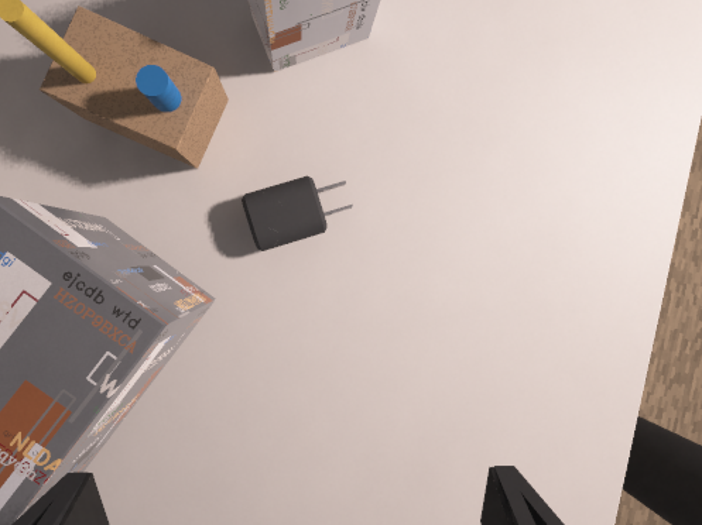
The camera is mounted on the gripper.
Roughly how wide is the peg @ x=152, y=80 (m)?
0.012
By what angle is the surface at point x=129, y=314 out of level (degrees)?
0
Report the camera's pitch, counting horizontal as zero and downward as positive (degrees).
84
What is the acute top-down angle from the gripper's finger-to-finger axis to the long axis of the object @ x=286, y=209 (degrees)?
16
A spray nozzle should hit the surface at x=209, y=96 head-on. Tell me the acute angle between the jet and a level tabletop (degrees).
1
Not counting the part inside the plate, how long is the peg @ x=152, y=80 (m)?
0.022
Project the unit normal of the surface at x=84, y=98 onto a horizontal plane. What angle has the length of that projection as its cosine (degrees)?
89
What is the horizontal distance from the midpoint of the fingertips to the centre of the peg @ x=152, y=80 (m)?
0.129
